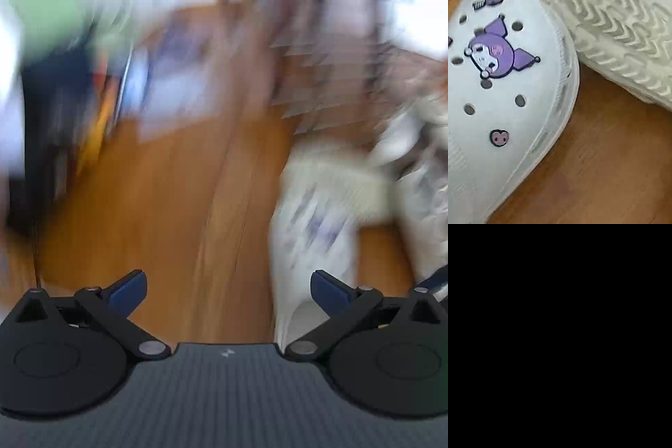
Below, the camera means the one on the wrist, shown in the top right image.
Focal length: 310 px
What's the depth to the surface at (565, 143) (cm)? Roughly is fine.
About 31 centimetres
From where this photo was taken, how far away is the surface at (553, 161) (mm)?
About 303 millimetres
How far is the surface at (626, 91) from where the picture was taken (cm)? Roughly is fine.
About 35 centimetres
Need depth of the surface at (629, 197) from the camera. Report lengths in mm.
About 297 millimetres
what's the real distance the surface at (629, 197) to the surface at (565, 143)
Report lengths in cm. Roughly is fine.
About 8 centimetres
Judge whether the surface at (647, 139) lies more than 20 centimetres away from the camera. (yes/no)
Yes
